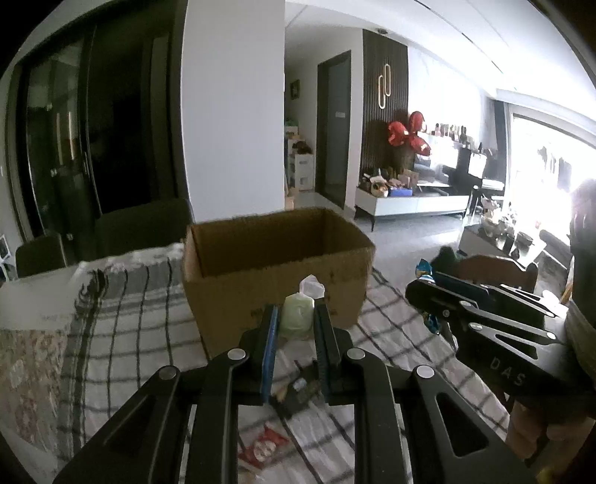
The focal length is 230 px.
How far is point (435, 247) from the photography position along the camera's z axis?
209.7 centimetres

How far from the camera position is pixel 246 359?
0.075 meters

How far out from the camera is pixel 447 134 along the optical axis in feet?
7.691

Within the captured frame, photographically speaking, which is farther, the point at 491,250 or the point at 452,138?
the point at 452,138

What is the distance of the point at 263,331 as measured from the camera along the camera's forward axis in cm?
9.2

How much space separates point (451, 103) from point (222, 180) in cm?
335.4

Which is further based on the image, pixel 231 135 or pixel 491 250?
pixel 491 250

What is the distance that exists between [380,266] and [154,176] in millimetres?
1837

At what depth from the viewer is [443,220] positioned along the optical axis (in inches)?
110.48

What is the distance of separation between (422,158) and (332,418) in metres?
3.084

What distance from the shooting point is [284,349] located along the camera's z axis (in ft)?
1.031

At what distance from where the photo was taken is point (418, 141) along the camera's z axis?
2019mm

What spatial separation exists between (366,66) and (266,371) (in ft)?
8.920

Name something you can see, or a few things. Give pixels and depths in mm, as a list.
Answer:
- pale green wrapped sweet [295, 319]: 120 mm
- open cardboard box [276, 275]: 240 mm
- checked tablecloth [122, 334]: 304 mm
- red packet [262, 446]: 175 mm
- dark snack packet [298, 394]: 243 mm

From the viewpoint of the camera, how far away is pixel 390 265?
180.5cm

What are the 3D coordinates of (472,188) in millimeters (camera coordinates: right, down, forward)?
(2688, -980, 2620)

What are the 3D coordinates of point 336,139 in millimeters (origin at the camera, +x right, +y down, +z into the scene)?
(558, -1546, 2806)

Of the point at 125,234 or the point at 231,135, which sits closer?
the point at 125,234
